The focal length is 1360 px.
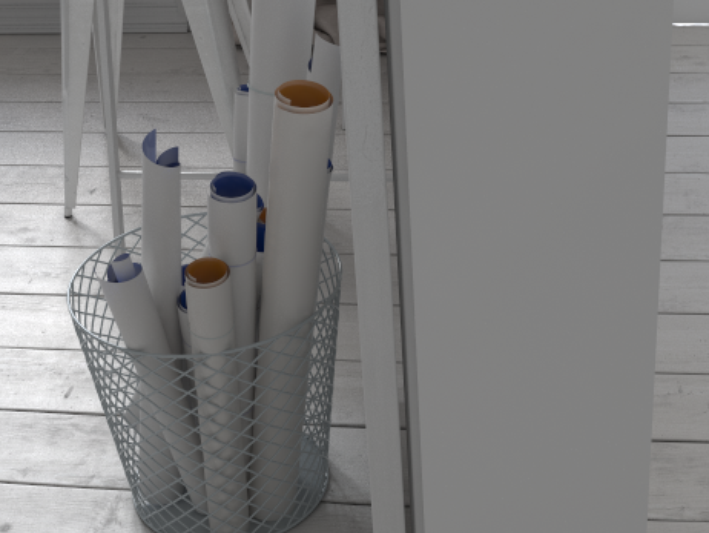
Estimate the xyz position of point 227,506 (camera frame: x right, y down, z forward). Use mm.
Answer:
(-172, 323, 1862)

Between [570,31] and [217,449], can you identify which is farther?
[217,449]

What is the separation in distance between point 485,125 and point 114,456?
1.10m

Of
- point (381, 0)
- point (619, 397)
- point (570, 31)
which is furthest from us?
point (381, 0)

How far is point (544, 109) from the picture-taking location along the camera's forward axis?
1.17 metres

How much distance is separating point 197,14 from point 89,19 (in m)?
0.21

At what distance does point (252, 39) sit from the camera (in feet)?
5.81

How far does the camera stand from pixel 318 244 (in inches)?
66.5

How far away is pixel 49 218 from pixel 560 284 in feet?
5.61

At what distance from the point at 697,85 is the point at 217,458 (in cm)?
178

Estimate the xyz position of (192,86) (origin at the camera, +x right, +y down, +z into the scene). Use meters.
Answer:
(-0.40, -0.44, 3.31)

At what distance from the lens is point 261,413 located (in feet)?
5.81

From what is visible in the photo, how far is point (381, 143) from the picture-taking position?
123cm

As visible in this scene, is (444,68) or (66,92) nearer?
(444,68)

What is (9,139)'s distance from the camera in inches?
122

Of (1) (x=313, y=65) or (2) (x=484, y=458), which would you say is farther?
(1) (x=313, y=65)

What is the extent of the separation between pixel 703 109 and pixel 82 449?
1631 millimetres

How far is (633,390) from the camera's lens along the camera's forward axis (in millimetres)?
1313

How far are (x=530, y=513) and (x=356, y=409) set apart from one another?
769 millimetres

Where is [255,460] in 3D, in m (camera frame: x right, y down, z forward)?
(-0.14, 0.26, 1.89)

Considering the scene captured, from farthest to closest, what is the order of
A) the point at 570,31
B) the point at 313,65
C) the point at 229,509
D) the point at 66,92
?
the point at 66,92 > the point at 229,509 > the point at 313,65 > the point at 570,31

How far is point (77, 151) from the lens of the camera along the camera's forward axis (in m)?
2.70

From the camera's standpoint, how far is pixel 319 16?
3.36 metres
